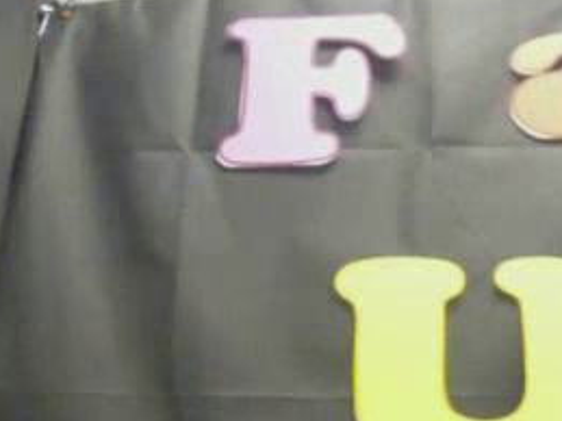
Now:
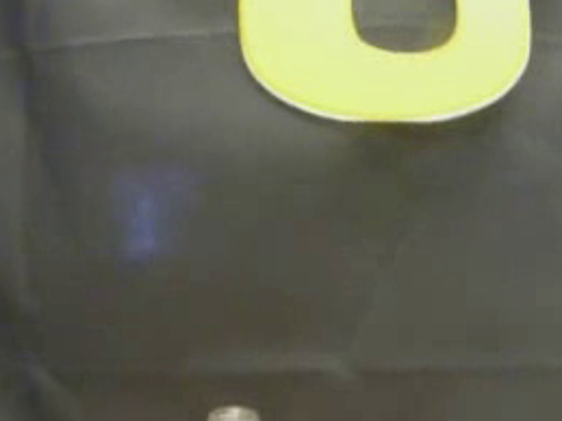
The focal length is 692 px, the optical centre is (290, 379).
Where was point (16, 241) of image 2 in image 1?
out of view
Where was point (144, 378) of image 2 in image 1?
out of view
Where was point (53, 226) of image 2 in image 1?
out of view
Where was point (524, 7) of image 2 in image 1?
out of view
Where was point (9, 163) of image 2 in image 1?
out of view
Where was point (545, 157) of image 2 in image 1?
out of view
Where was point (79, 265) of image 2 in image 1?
out of view
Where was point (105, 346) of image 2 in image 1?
out of view
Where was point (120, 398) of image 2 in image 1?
out of view
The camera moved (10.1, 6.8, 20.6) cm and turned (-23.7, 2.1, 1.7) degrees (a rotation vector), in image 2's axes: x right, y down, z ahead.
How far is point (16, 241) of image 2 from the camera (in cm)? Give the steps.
In image 1: out of view, so can't triangulate
Depth by eye ≈ 72.4 cm
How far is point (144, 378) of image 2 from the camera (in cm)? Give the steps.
In image 1: out of view, so can't triangulate
Depth by eye ≈ 75.9 cm
